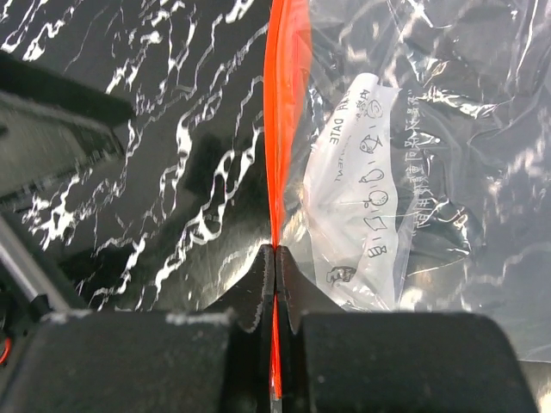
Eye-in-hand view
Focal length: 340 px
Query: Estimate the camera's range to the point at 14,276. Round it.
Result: 0.34 metres.
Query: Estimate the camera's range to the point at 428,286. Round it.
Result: 0.21 metres.
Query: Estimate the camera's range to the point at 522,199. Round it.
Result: 0.20 metres.
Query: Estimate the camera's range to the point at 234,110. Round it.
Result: 0.27 metres.
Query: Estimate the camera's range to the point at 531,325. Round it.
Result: 0.19 metres.
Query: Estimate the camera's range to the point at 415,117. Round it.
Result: 0.22 metres.
